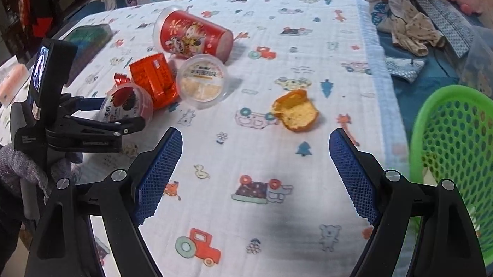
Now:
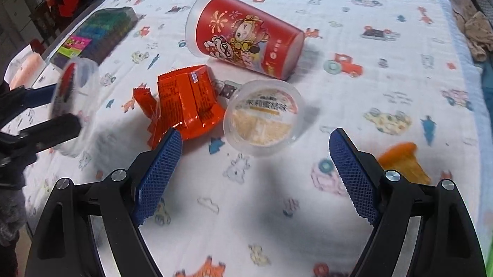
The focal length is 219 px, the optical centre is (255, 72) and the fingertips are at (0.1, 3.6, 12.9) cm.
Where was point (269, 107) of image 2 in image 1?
[205, 75]
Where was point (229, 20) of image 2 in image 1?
[181, 25]
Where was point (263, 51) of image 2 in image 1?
[203, 44]
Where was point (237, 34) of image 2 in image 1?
[186, 34]
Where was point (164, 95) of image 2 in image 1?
[137, 80]
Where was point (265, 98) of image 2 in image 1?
[202, 67]
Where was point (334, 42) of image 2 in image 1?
[258, 39]
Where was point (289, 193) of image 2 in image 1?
[220, 129]
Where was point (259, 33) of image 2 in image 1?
[200, 32]
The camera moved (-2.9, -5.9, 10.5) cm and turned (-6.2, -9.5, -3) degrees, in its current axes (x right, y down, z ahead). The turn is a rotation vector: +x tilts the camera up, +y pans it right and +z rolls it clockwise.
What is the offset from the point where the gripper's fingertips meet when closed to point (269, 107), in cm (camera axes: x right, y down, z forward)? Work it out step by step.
In image 1: (205, 75)
Lens distortion: small
With the camera's turn undone = (205, 75) rotated by (6.2, 9.5, 3) degrees = (243, 50)
Shift in y = 50 - 107 = -57 px
Pixels from centre = 50 - 72 = -22 px
Depth = (focal length * move down - pixels from centre * move ahead) / shift = (219 * (-5.9) - (-22) * 10.5) / (-57) = (-1292.1 - (-231)) / (-57) = -1061.1 / (-57) = 18.6 cm
Right of the camera = (x - centre x) * depth / focal length = (269 - 255) * 18.6 / 219 = 1.2 cm
Down from the camera = (y - centre y) * depth / focal length = (107 - 72) * 18.6 / 219 = 3.0 cm
From the fingertips = (right, down, depth) - fingertips = (1.2, 3.0, 18.6) - (0.1, 3.6, 12.9) = (1.1, -0.6, 5.7) cm
Would closing now pinch that exact spot? no
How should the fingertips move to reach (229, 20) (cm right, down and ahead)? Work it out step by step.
In image 1: (181, 25)
Lens distortion: too large to triangulate
Depth ≈ 22.0 cm
Right of the camera ≈ -2.7 cm
Down from the camera ≈ -5.4 cm
From the fingertips = (right, down, depth) - fingertips = (-2.7, -5.4, 22.0) - (0.1, 3.6, 12.9) = (-2.8, -9.0, 9.1) cm
Would closing now pinch that exact spot? no
